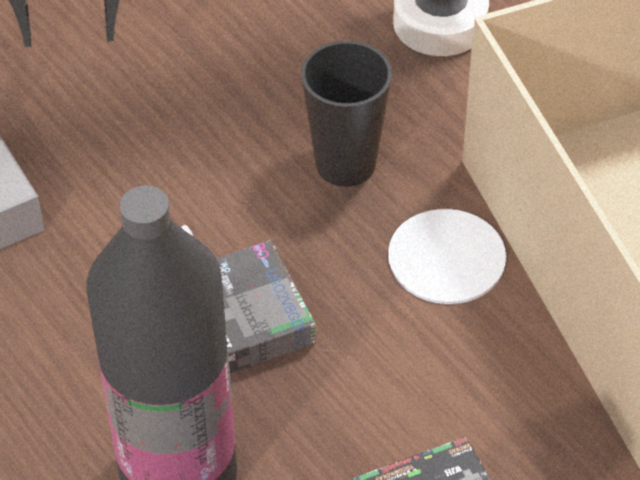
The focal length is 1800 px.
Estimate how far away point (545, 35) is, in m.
1.45
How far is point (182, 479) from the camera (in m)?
1.28
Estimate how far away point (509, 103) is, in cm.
138.8
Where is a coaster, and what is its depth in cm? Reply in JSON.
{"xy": [447, 256], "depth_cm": 147.0}
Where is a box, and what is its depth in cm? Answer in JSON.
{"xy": [262, 307], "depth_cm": 141.0}
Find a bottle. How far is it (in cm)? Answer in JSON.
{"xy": [162, 347], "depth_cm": 115.0}
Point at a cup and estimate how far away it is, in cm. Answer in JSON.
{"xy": [348, 124], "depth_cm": 145.0}
